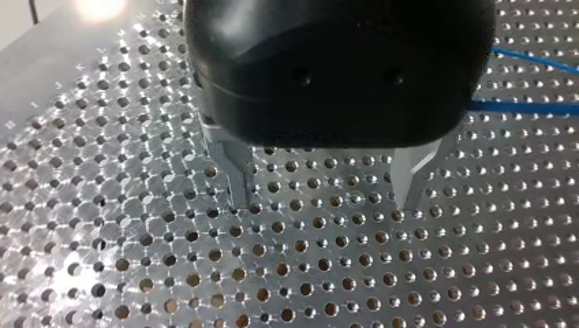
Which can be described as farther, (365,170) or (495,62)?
(495,62)

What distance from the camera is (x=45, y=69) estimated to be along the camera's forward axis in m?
0.296

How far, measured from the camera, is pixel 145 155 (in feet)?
0.942

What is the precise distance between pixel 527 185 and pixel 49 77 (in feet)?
1.170

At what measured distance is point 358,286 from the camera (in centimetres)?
27.4

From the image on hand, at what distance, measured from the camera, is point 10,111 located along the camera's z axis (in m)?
0.283

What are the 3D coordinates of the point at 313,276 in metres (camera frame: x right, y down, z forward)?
(0.013, 0.066, 0.273)

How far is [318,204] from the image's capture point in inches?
11.48

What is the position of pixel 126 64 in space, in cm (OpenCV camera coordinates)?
(-12.3, -8.2, 30.6)

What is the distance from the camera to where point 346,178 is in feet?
0.975

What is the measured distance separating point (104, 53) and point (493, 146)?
30.0cm

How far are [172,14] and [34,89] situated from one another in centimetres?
11.3

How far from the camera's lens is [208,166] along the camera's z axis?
0.288 metres

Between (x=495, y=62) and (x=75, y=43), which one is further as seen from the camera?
(x=495, y=62)

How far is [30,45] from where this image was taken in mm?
300

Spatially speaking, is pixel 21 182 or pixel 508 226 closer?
pixel 21 182

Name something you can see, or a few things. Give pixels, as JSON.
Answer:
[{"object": "blue cable", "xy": [519, 105]}]
